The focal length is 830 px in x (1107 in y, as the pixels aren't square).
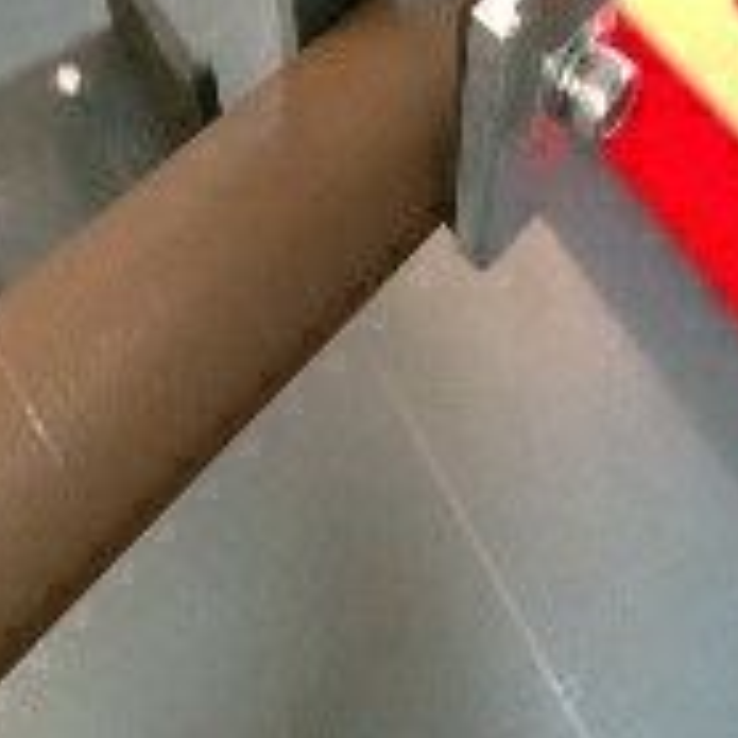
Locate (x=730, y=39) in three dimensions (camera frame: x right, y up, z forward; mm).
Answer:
(116, 79, 259)

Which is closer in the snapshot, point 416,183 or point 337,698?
point 416,183

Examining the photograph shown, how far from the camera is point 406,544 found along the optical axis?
0.815 ft

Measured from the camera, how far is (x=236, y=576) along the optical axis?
24.7 centimetres

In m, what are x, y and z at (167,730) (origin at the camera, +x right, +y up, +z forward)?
(-0.055, -0.073, 0.230)

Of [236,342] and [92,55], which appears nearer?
[236,342]

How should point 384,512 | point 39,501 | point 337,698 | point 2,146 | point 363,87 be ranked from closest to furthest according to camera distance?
point 39,501 < point 363,87 < point 337,698 < point 384,512 < point 2,146

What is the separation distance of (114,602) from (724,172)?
21.0 centimetres

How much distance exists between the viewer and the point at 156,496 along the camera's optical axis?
111 millimetres

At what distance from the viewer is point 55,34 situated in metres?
0.350

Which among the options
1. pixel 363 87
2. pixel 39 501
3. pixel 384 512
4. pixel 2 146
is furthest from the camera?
pixel 2 146

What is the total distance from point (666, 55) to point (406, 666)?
163 millimetres

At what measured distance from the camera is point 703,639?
9.18 inches

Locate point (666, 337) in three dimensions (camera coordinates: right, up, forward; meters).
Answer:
(0.098, 0.008, 0.274)

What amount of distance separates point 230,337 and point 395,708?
13.9 cm

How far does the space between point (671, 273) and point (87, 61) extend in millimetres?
234

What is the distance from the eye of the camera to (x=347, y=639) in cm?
23.8

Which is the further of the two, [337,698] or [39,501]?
[337,698]

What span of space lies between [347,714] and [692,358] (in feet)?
0.457

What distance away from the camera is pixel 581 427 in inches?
10.30

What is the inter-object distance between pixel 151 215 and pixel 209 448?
0.084 feet

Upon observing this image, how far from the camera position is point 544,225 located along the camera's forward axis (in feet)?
0.970

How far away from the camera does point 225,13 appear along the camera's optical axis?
35.1cm
